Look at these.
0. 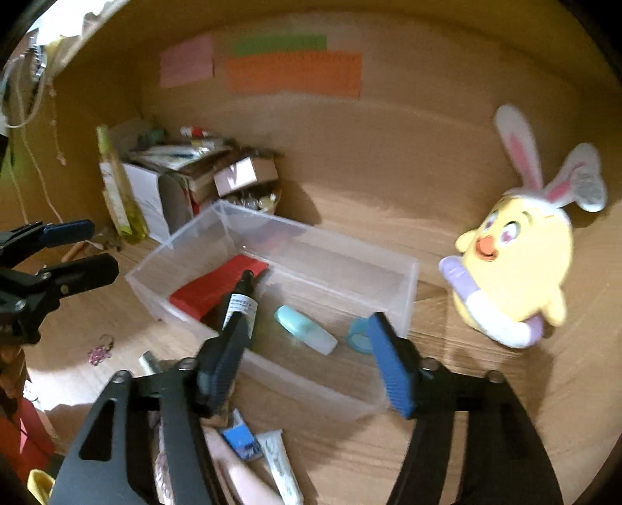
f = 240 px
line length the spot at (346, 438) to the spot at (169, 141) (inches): 21.3
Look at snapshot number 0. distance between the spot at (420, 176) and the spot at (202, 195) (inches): 12.5
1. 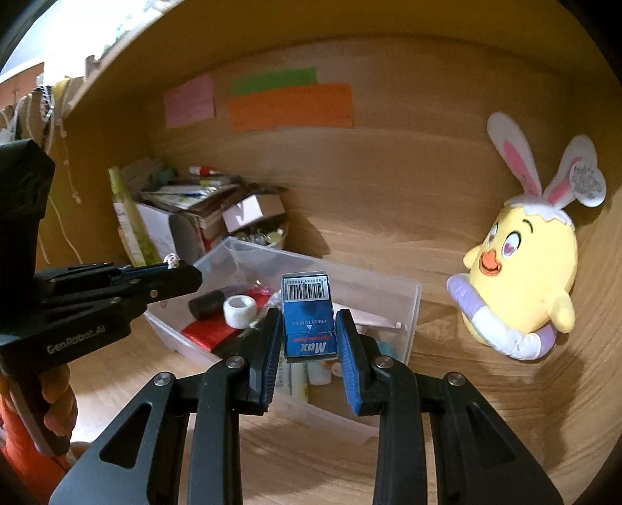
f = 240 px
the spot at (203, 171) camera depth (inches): 15.8
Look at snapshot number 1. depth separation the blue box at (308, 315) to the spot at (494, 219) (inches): 5.4
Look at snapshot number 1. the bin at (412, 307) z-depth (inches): 8.3
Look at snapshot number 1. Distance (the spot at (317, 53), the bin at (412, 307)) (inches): 13.1
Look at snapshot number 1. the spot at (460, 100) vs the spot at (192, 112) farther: spot at (192, 112)
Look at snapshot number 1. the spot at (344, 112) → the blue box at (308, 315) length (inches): 10.8
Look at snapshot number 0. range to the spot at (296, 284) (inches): 11.8
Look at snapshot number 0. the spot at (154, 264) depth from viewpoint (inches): 8.7
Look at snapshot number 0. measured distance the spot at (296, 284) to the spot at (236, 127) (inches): 10.6
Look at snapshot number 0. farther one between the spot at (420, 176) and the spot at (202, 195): spot at (202, 195)
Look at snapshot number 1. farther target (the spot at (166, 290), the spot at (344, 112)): spot at (344, 112)
